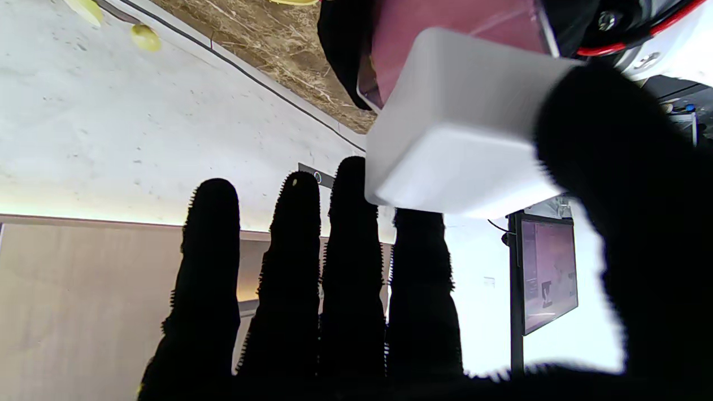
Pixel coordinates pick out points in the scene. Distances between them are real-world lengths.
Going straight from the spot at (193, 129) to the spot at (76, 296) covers 27.0 cm.
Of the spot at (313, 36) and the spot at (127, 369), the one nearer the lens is the spot at (127, 369).
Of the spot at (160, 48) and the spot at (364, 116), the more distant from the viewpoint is the spot at (364, 116).
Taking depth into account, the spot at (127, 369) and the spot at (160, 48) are 46.6 cm apart.
